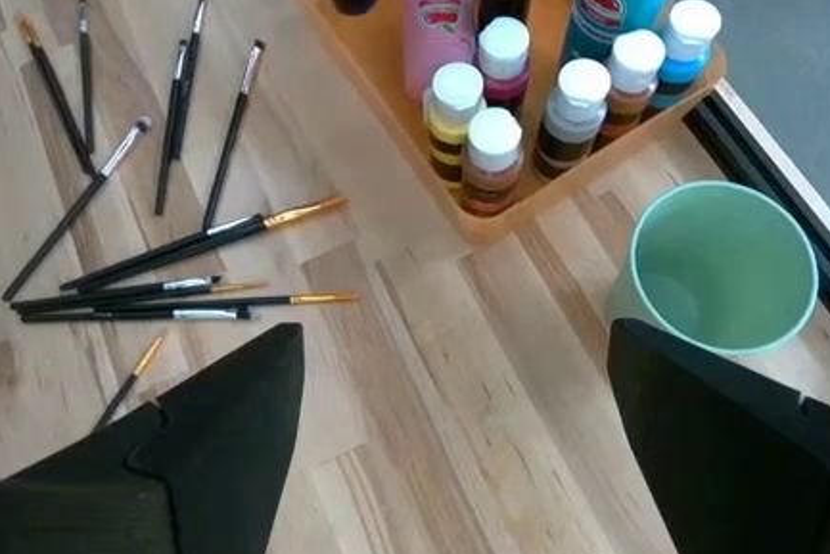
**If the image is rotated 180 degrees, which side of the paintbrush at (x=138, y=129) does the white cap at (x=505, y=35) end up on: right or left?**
left

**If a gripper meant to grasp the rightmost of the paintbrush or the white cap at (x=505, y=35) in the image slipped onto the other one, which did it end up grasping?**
the paintbrush

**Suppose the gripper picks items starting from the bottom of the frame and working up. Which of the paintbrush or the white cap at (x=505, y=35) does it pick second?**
the white cap

